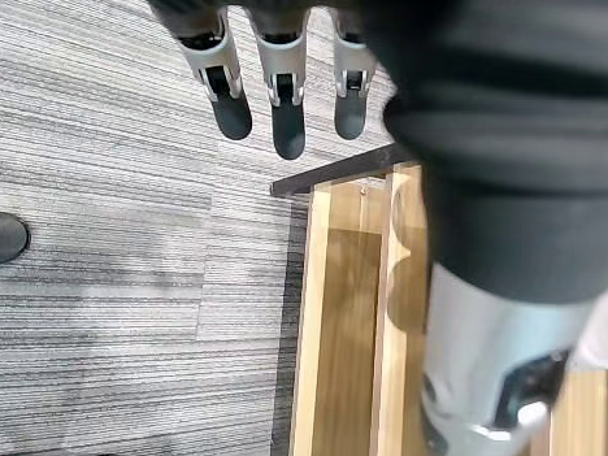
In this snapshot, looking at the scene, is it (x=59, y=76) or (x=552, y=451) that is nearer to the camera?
(x=552, y=451)

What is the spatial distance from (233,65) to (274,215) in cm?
50.9

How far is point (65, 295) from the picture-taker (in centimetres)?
49.0

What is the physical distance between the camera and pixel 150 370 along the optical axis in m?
0.54

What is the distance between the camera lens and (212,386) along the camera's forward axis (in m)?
0.58

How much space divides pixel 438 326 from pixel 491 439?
0.03 metres

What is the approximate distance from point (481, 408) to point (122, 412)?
0.56 meters

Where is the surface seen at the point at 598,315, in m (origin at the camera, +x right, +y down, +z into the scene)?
(0.180, 0.053, 0.245)

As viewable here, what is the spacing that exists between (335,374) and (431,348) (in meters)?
0.52

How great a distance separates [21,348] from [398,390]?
1.430 ft

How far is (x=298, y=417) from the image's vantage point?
0.55 metres

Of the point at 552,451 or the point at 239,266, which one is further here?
the point at 239,266

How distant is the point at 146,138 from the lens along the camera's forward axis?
0.54 meters

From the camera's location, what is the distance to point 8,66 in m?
0.46

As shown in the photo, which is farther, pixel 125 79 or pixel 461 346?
pixel 125 79

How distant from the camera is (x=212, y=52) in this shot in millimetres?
116

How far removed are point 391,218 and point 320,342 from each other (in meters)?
0.23

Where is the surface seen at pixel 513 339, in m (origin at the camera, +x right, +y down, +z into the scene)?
(0.034, 0.018, 0.065)

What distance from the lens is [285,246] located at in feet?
2.12

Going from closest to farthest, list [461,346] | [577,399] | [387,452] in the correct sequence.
[461,346]
[577,399]
[387,452]

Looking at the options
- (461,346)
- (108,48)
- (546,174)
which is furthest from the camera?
(108,48)

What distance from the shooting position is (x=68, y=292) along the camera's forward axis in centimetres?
49.2

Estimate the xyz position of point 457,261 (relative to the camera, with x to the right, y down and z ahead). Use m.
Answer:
(0.025, 0.005, 0.065)
